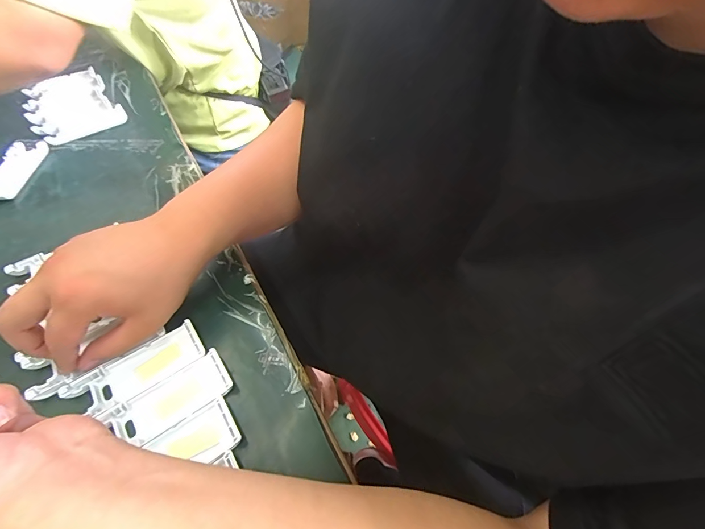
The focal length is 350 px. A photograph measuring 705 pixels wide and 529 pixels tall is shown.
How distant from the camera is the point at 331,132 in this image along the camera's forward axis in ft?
0.908

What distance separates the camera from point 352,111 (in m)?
0.253

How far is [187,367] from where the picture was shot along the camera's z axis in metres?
0.291

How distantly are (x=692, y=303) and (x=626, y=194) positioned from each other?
48mm

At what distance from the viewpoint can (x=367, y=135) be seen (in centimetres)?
24.6

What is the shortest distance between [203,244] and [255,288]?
76 millimetres

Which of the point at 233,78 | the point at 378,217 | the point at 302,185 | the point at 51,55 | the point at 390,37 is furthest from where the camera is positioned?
the point at 233,78

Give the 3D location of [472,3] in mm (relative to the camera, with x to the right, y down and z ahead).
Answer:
(60, -131, 175)

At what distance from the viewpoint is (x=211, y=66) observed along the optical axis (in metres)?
0.667

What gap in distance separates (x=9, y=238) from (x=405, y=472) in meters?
0.535

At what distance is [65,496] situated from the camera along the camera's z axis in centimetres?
13.9

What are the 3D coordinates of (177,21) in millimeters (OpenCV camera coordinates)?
(-297, -410, 590)

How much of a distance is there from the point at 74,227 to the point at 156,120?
21.1 cm

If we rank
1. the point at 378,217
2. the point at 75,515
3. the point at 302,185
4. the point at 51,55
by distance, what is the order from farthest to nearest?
the point at 51,55 > the point at 302,185 > the point at 378,217 > the point at 75,515

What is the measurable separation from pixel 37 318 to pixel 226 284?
141 mm

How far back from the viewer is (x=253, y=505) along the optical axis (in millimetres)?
165

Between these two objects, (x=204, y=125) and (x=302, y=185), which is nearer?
(x=302, y=185)

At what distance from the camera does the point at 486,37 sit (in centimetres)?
17.5

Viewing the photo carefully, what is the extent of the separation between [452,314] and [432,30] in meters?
0.166

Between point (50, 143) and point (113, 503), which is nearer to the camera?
point (113, 503)

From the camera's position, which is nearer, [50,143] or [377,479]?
[50,143]

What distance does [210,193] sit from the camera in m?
0.307

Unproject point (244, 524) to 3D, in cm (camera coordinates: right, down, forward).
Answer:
(-4.8, 11.6, 15.5)
